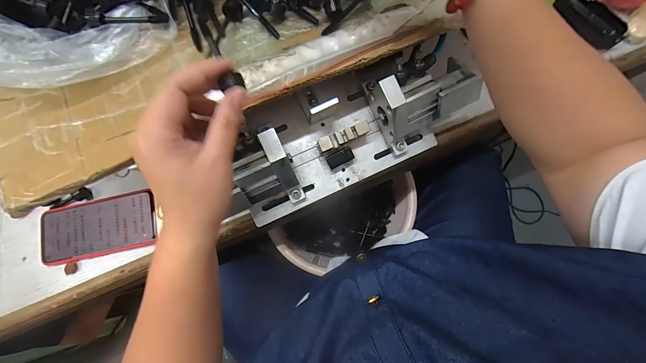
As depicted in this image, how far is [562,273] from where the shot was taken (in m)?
0.182

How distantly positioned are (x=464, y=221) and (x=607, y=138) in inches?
12.60

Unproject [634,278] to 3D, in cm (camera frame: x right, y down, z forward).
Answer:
(17.4, 5.5, 15.7)

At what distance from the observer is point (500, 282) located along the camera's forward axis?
0.704 feet

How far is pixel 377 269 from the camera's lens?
275mm

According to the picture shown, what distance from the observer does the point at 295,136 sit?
385mm

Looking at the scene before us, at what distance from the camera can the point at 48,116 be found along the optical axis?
293mm

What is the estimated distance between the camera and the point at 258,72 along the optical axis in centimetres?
28.1

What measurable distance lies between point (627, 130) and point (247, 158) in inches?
13.85

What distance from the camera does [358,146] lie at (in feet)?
1.281

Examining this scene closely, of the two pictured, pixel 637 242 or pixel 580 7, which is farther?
pixel 580 7

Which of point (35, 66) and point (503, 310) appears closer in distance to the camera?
point (503, 310)

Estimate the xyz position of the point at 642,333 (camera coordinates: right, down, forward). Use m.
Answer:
(0.169, 0.081, 0.148)

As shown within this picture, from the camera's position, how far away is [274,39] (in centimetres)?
30.3

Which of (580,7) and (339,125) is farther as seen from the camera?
(580,7)

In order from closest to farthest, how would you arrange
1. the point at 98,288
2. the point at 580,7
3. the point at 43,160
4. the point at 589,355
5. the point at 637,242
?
the point at 589,355 < the point at 637,242 < the point at 43,160 < the point at 98,288 < the point at 580,7

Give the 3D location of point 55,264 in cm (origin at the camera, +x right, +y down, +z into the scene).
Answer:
(-36.6, 11.4, 38.3)

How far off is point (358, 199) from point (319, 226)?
111mm

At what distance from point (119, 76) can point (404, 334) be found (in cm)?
36.9

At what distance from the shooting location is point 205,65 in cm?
20.0

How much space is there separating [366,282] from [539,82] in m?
0.236

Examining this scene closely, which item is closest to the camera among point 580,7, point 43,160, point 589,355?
point 589,355

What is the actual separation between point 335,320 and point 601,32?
0.595 m
